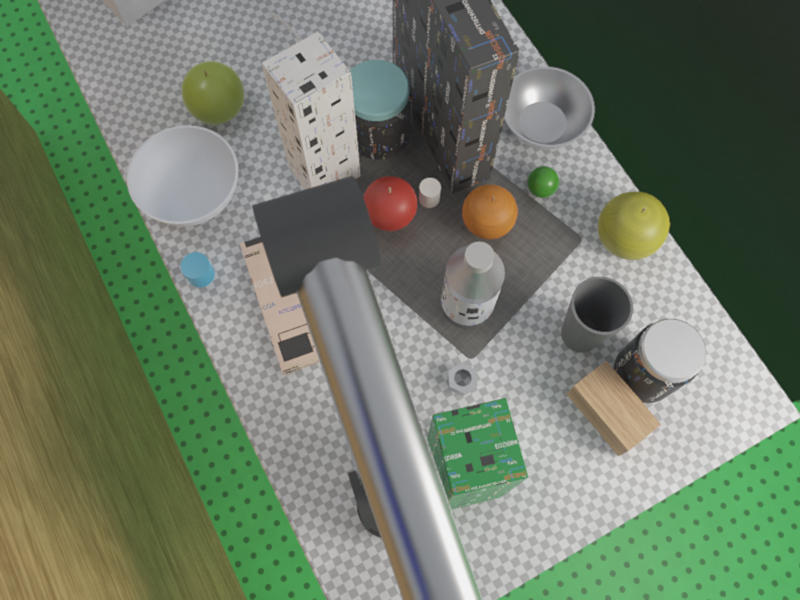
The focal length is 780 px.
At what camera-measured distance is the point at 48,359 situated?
1.080 meters

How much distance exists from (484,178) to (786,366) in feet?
2.233

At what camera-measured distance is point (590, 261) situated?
3.153ft

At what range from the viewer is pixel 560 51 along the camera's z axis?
4.909ft

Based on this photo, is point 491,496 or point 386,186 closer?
point 491,496

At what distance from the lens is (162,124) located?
1.023 metres

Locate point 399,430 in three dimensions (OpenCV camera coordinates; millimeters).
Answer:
(0, 67, 399)

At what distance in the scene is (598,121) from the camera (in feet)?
4.888

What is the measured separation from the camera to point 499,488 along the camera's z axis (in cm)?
72.5

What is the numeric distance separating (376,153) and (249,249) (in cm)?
20.1

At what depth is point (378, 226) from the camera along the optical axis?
943mm

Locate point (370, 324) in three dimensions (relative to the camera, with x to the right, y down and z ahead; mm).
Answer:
(-15, 13, 404)

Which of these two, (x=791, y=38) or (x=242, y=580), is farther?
(x=242, y=580)

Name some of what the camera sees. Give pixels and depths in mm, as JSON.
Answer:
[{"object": "box", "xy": [314, 111], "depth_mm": 810}]

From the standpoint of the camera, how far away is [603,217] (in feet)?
3.029

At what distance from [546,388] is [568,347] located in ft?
0.187

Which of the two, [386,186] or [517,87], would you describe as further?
[517,87]

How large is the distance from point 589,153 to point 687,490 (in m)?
0.945
